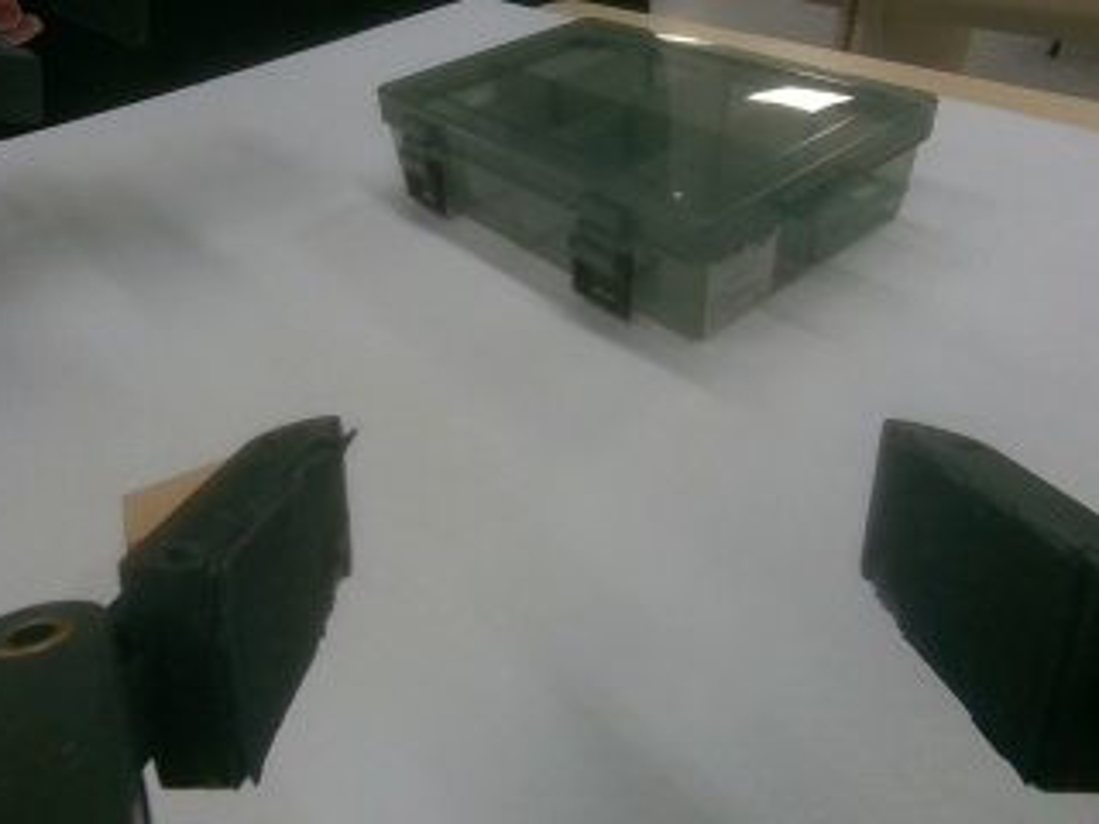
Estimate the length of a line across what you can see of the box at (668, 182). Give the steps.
True size ~ 20.9 cm
Edges: (387, 119), (870, 228)
Apparent size = sqrt((870 - 387)**2 + (228 - 119)**2) = 495 px
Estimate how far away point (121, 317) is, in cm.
29.8
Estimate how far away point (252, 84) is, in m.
0.502
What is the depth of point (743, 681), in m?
0.167
